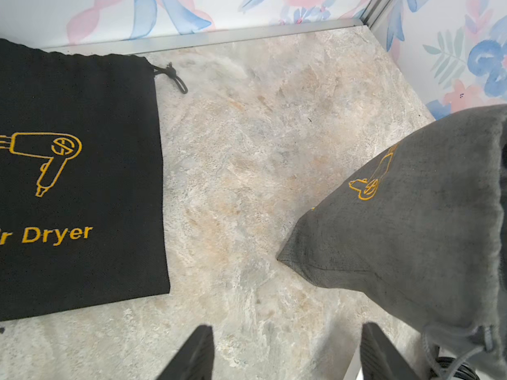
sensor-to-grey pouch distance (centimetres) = 19
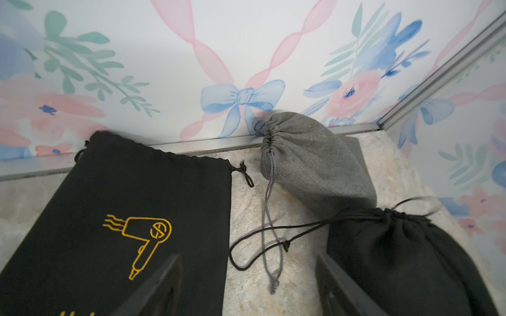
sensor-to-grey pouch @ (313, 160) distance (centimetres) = 25
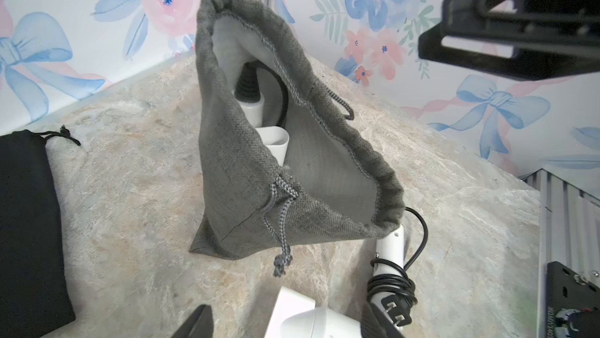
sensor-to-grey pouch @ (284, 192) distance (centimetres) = 13
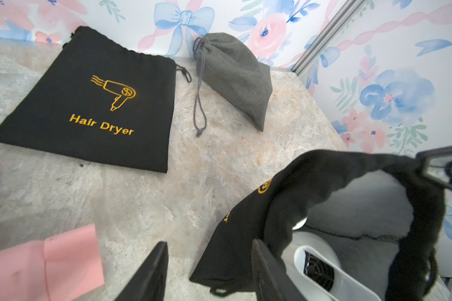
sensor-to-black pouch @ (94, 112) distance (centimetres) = 28
